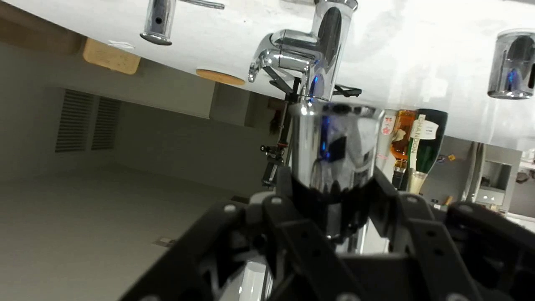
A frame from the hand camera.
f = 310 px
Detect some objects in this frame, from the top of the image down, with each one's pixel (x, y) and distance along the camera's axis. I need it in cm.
chrome faucet: [317, 54]; 34.2 cm
amber liquor bottle: [405, 118]; 105.4 cm
green champagne bottle: [428, 128]; 94.4 cm

